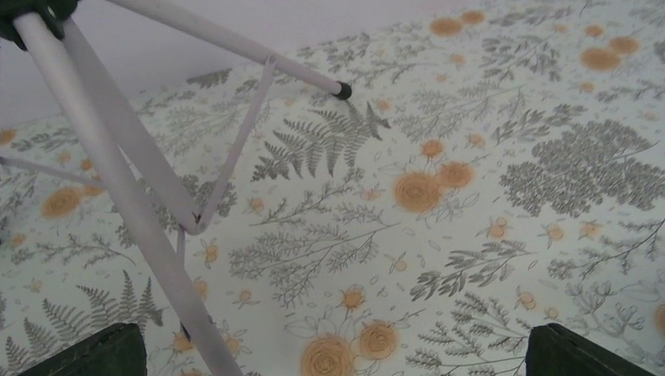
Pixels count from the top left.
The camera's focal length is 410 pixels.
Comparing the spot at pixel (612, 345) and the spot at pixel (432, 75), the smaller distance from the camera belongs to the spot at pixel (612, 345).
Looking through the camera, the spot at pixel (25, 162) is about 45.5 centimetres away.
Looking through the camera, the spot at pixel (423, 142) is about 41.8 centimetres away.
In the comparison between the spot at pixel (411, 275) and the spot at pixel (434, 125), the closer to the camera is the spot at pixel (411, 275).
